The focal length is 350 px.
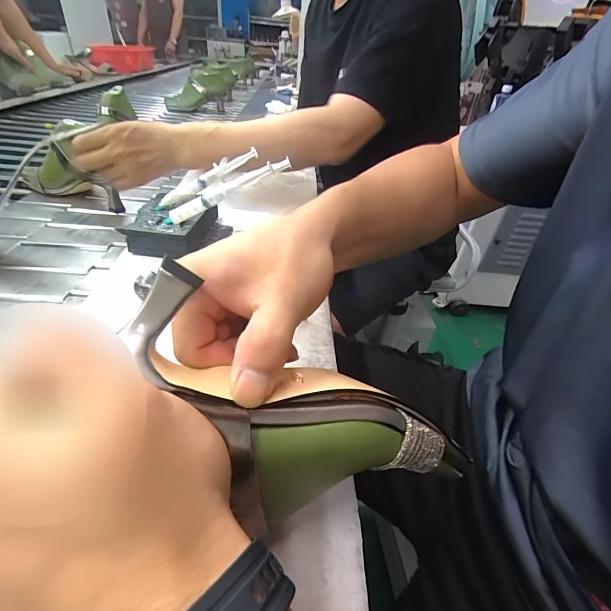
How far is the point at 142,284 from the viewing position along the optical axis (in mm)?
341

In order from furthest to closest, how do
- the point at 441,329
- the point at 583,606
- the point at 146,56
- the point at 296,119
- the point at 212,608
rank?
the point at 146,56, the point at 441,329, the point at 296,119, the point at 583,606, the point at 212,608

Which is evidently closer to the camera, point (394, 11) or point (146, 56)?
point (394, 11)

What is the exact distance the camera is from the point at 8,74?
116.0 cm

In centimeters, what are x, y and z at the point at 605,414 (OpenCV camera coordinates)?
(18.7, 6.8, 21.5)

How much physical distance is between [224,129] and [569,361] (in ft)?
1.614

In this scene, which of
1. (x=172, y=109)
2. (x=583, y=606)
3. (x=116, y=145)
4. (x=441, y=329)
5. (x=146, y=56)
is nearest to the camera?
(x=583, y=606)

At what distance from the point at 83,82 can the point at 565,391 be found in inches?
81.01

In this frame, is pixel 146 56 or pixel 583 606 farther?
pixel 146 56

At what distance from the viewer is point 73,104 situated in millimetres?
1399

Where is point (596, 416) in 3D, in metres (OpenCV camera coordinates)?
(0.187, 0.071, 0.221)

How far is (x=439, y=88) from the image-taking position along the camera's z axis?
63.1cm

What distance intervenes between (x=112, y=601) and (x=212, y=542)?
30 millimetres

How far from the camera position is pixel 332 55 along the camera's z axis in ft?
2.303

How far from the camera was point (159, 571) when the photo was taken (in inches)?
4.16

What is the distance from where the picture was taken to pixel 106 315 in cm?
42.8

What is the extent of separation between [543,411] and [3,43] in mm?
1739

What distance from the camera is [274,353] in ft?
0.531

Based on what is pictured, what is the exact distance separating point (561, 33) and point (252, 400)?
3.941 feet

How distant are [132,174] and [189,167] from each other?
3.21 inches

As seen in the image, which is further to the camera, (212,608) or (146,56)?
(146,56)

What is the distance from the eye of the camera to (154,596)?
0.339 ft

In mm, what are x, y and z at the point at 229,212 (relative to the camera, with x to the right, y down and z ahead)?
(-120, -147, 547)
